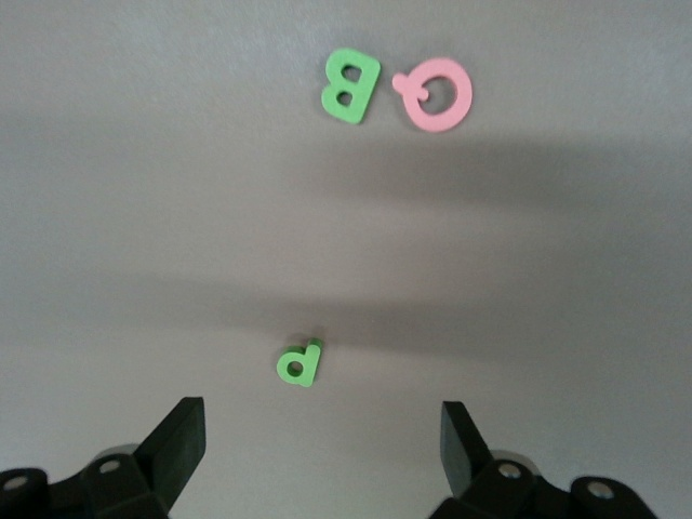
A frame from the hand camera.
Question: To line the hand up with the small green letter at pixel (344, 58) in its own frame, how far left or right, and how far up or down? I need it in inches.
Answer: Right: 0.3 inches; up: 6.1 inches.

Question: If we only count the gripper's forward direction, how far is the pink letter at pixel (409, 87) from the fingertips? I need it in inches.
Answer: 1.8 inches.

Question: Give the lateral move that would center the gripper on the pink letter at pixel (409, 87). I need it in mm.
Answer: Right: 39 millimetres.

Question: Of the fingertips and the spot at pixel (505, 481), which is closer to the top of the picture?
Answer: The fingertips.

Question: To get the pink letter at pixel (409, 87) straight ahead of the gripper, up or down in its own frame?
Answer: Up.

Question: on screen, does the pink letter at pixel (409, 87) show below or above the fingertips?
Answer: Above.

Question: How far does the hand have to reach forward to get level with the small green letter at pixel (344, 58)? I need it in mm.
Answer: 46 millimetres.

